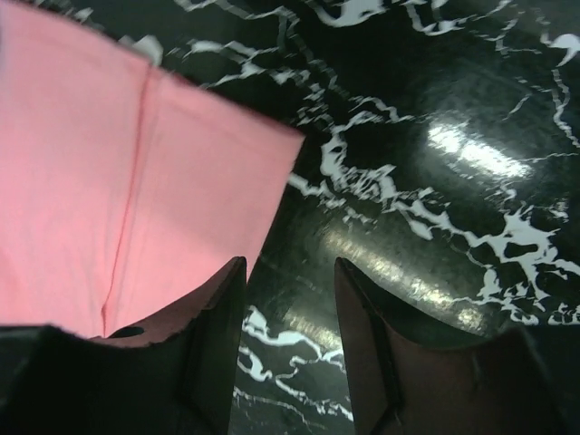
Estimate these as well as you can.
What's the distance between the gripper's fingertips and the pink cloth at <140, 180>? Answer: Close to 0.158 m.
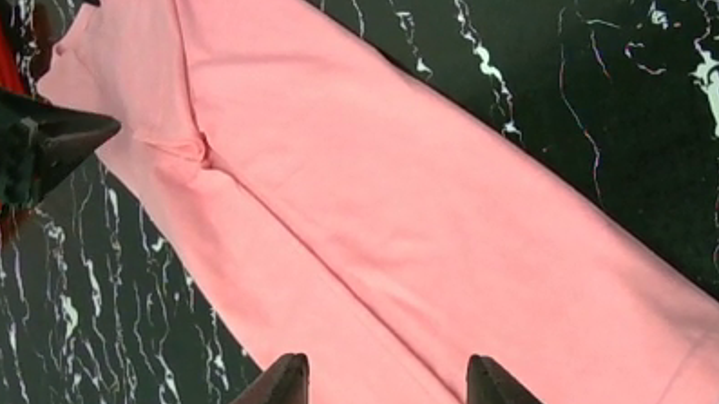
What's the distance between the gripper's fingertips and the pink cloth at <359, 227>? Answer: Close to 0.291 m.
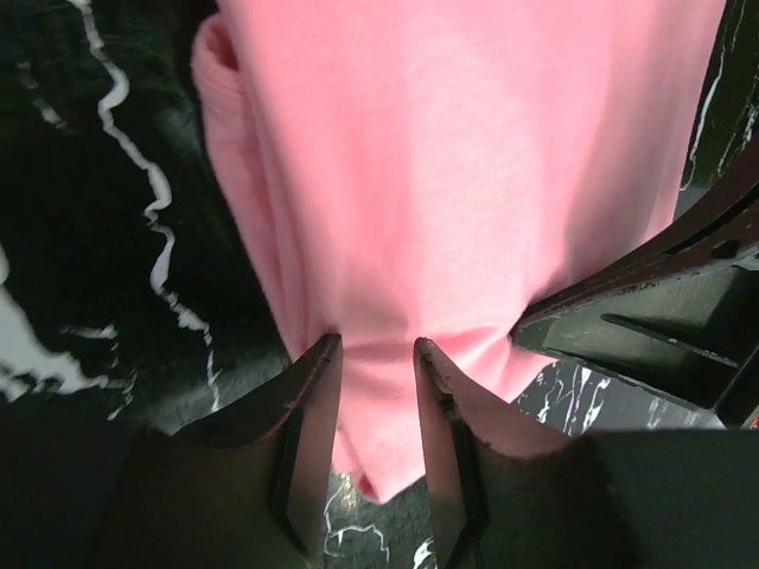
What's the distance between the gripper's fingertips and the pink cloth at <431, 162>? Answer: Close to 0.061 m.
